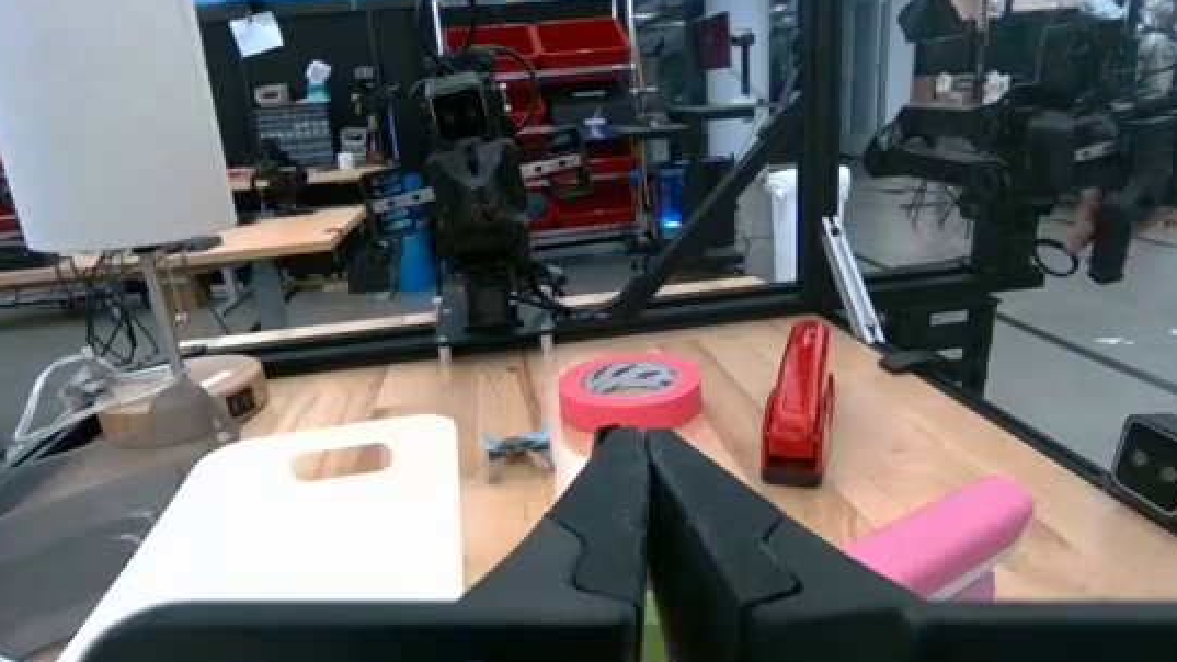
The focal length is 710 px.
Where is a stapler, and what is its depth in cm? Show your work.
Location: (803, 393)
Edge pixels: (768, 399), (831, 406)
Apparent size = √((831 − 768)² + (406 − 399)²) = 63 px
Physical size ≈ 4.4 cm
Depth = focal length × physical size ÷ apparent size = 710 × 4.4 ÷ 63 = 49.6 cm
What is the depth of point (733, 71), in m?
3.680
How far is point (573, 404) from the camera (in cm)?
56.1
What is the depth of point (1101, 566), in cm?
36.2
